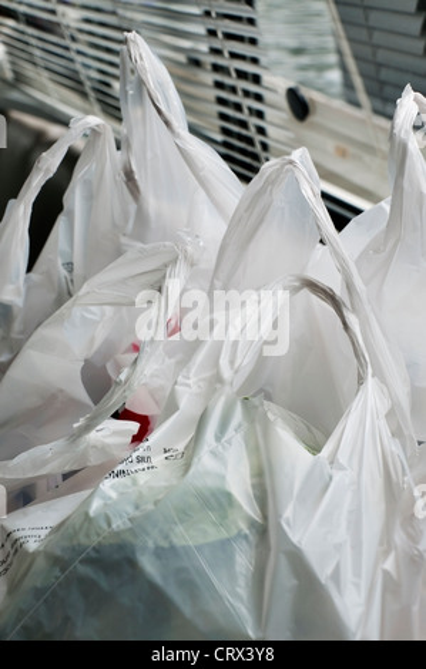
the plastic bag handle at (359, 305) depth estimate	713 mm.
max dimension of the plastic bag handle at (359, 305)	190 mm.
